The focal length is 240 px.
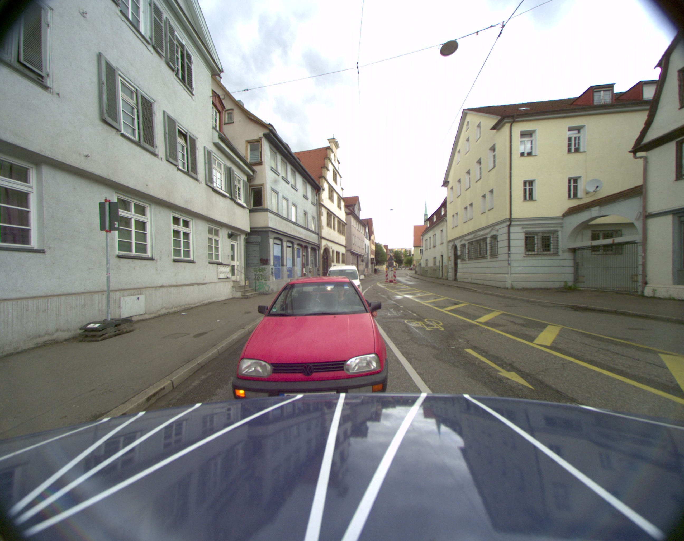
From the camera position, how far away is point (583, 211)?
1358cm

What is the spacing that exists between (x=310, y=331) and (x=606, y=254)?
20857mm

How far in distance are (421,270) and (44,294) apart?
47980 millimetres

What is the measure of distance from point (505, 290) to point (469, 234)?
758 centimetres

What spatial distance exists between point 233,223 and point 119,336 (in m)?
7.55

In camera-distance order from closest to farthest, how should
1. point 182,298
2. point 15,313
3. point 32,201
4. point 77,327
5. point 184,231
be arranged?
point 15,313
point 32,201
point 77,327
point 182,298
point 184,231

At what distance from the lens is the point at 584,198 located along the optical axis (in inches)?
580

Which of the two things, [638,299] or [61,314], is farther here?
[638,299]

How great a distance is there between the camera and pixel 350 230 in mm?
37460

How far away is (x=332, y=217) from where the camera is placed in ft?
91.1

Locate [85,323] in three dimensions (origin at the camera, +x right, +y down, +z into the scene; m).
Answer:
(-5.64, 1.09, 5.24)

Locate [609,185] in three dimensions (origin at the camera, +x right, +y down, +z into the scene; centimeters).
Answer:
(1611, -528, 1453)

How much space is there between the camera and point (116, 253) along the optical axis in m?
6.25

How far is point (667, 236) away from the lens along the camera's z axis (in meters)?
9.82

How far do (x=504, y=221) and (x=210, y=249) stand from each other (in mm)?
17403

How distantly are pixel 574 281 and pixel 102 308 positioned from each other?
72.1 feet

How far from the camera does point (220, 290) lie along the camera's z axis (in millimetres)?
10876

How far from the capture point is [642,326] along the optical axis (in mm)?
6681

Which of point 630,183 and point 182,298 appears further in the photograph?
point 630,183

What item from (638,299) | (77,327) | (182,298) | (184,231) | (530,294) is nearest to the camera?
(77,327)

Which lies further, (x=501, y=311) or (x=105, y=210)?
(x=501, y=311)

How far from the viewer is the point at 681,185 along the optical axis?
369 inches

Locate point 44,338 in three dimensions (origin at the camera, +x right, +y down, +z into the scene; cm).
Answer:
(-566, 124, 455)
